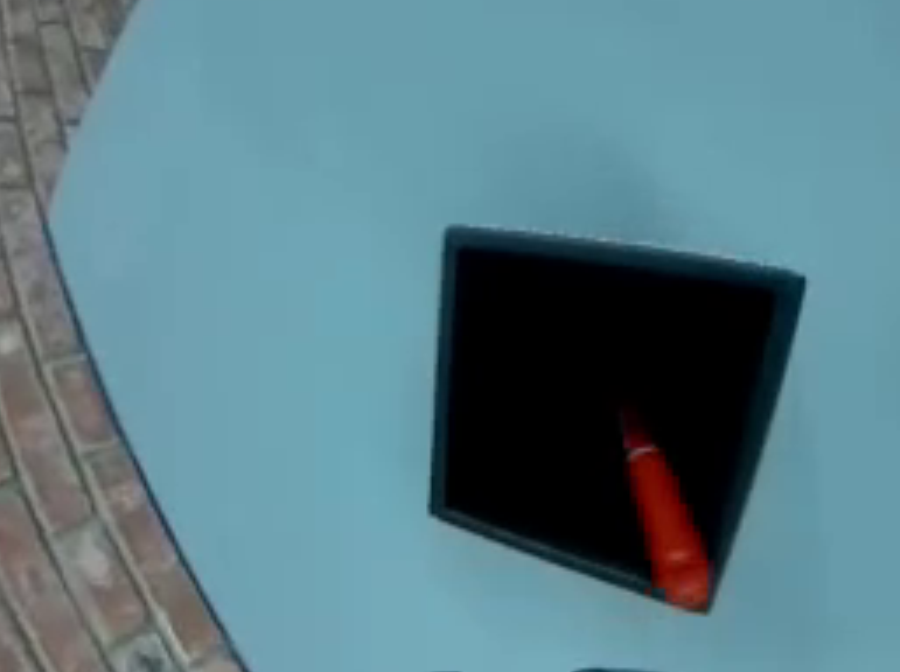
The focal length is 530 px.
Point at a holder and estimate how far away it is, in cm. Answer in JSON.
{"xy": [621, 260], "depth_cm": 10.5}
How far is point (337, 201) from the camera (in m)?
0.270
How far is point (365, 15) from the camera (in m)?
0.231
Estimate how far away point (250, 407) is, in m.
0.357
